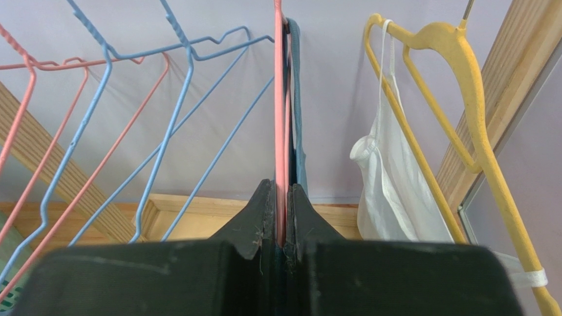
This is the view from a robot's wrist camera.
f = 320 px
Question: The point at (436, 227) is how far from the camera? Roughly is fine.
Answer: Approximately 314 millimetres.

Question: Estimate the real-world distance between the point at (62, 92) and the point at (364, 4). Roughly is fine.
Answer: Approximately 507 millimetres.

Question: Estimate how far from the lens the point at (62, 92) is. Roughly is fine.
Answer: Approximately 535 millimetres.

